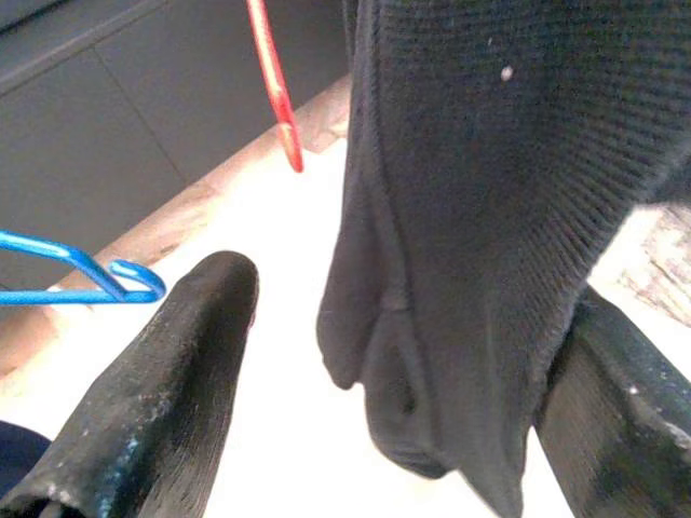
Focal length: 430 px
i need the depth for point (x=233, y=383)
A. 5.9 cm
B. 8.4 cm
B. 8.4 cm
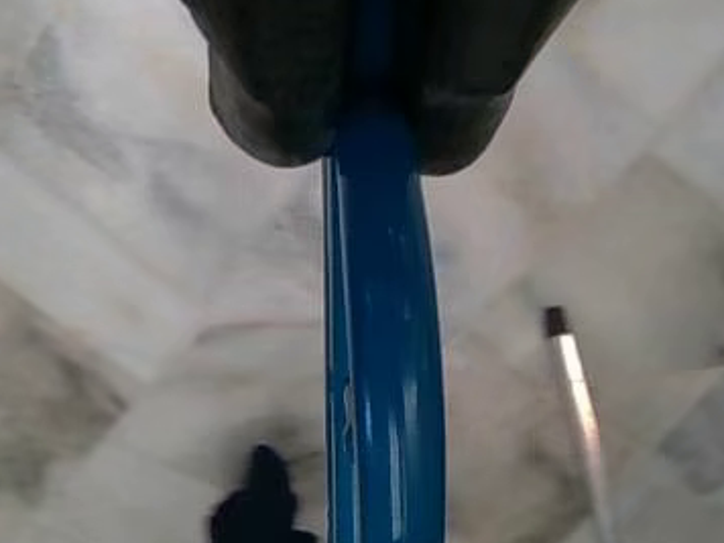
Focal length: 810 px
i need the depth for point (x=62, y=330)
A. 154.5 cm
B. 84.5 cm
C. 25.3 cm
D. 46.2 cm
B. 84.5 cm
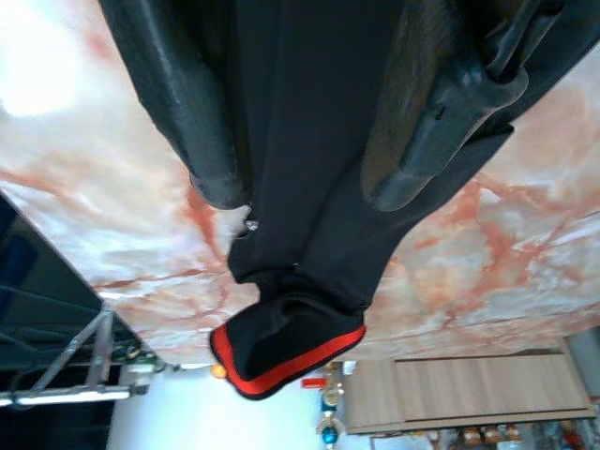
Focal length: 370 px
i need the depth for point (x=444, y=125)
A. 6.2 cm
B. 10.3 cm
A. 6.2 cm
